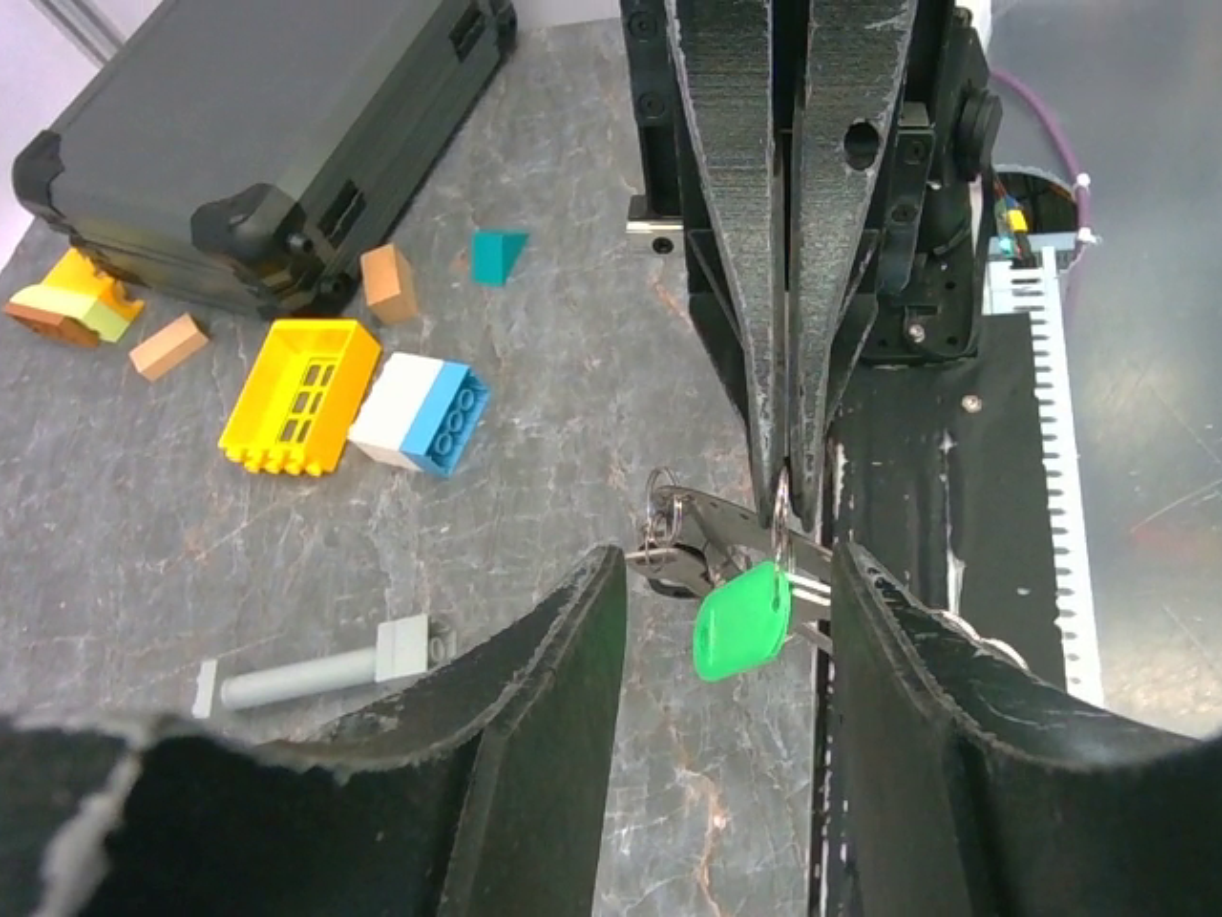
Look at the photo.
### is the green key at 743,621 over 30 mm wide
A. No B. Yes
A

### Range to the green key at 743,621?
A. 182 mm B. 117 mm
A

